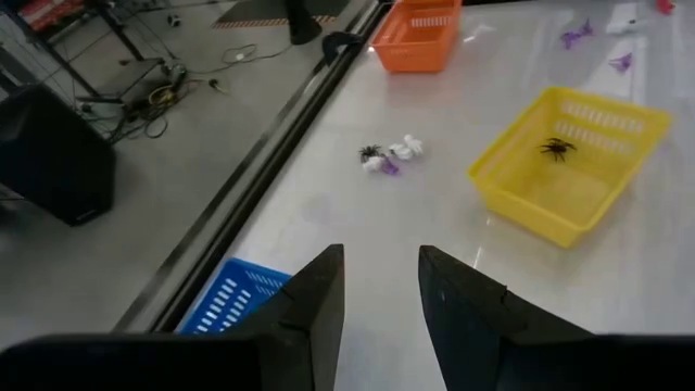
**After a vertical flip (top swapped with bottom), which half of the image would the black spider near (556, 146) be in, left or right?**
Right.

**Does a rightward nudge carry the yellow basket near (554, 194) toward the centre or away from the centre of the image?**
Away from the centre.

